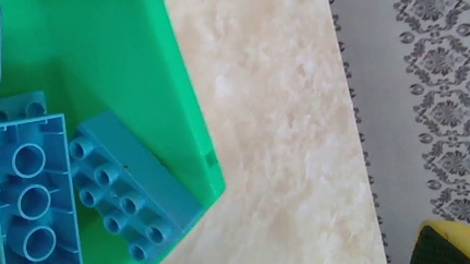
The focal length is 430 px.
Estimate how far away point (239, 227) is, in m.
0.313
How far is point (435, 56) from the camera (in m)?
0.448
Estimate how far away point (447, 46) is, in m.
0.438
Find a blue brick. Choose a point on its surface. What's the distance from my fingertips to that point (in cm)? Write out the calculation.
Where the fingertips would meet: pixel (200, 238), depth ≈ 9.4 cm
Blue brick: pixel (144, 206), depth ≈ 17.8 cm
Forward = object depth - fingertip depth = 17.8 - 9.4 = 8.4 cm
Right of the fingertips ≈ -2.2 cm
Down from the fingertips ≈ 1.7 cm
Distance = √(forward² + right² + down²) = √(8.4² + (-2.2)² + 1.7²) = 8.8 cm
